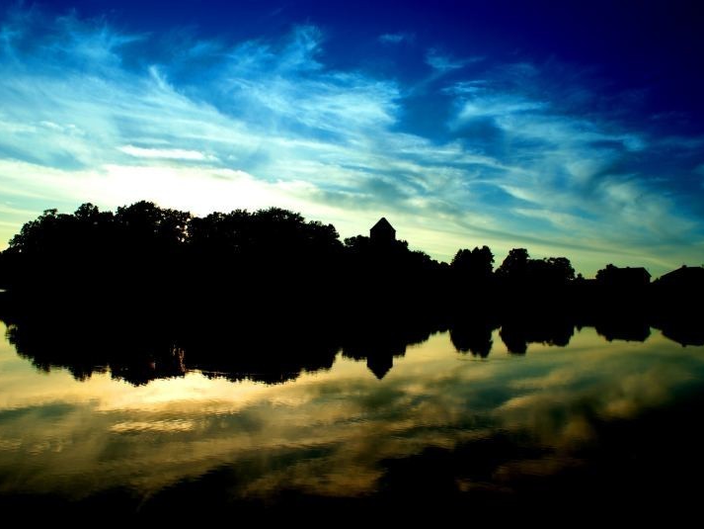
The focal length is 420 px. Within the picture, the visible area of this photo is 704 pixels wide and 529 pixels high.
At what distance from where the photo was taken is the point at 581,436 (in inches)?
524

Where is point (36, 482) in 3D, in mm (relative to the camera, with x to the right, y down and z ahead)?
(-6988, 4800, 9446)

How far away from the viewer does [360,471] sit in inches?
409

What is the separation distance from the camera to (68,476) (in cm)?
977

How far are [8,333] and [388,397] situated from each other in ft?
103

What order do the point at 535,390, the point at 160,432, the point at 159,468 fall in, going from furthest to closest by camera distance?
1. the point at 535,390
2. the point at 160,432
3. the point at 159,468

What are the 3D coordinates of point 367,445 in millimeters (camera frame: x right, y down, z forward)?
(465, 5217, 12170)

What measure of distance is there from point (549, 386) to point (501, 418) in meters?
7.02

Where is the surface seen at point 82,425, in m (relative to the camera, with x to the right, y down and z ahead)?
(-8.24, 4.91, 13.02)

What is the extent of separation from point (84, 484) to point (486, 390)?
15774 millimetres

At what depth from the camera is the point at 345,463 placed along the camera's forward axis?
1087 centimetres

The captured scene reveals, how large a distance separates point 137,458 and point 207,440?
1890 mm

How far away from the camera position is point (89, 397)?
15.9 m

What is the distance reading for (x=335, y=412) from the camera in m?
15.3

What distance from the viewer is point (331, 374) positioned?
858 inches

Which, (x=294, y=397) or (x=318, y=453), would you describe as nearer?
(x=318, y=453)

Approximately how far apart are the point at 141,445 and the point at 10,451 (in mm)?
3102

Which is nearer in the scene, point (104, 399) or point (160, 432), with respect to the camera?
point (160, 432)

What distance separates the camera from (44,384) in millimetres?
17820

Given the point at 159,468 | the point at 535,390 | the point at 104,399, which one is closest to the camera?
the point at 159,468

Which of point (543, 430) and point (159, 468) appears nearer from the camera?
point (159, 468)

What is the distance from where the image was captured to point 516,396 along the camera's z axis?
59.9 feet

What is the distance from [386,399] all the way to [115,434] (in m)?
9.71
